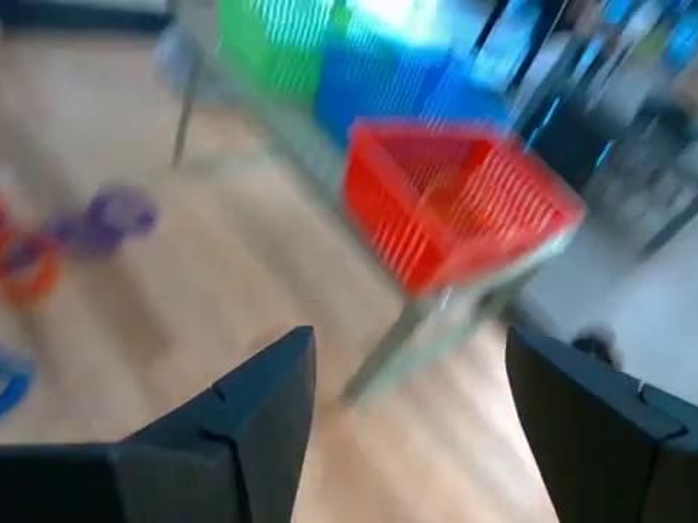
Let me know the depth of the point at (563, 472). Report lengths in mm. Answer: 79 millimeters
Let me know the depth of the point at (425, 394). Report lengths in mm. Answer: 426 millimeters
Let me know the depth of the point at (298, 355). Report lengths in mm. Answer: 88 millimeters
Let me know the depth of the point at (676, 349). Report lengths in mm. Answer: 2253 millimeters
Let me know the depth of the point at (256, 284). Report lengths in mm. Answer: 443 millimeters
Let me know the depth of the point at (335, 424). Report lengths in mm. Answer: 375 millimeters
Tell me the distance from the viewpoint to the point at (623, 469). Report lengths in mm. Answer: 63 millimeters
